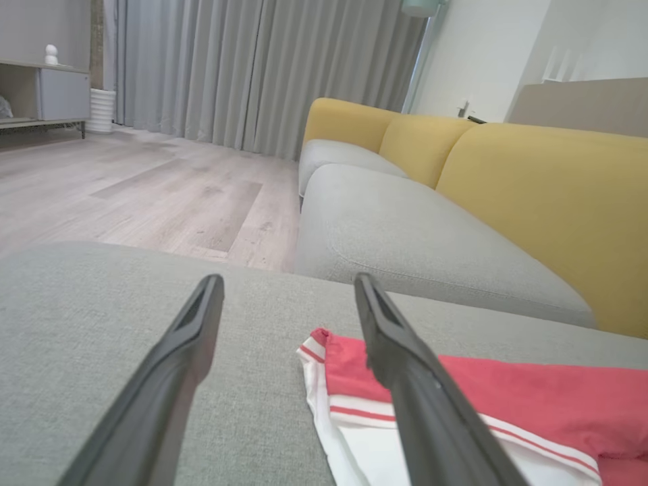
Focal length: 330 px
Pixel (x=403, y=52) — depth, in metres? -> 3.35
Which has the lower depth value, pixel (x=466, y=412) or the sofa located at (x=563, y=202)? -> pixel (x=466, y=412)
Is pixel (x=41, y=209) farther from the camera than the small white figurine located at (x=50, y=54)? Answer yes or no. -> No.
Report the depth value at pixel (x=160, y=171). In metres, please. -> 2.02
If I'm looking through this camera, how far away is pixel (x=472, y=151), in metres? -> 1.40
